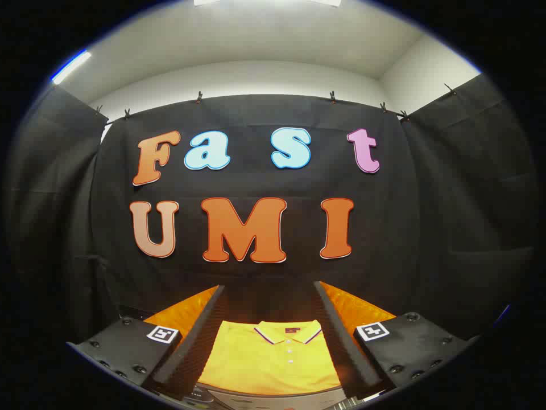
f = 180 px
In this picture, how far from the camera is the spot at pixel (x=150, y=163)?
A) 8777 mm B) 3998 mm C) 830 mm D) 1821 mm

C)

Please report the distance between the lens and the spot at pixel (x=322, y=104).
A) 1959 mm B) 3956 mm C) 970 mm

C)

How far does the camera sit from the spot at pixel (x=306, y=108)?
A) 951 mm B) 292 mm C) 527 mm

A)

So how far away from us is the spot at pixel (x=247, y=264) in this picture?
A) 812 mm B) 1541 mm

A)

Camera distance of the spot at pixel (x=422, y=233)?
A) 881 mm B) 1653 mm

A)

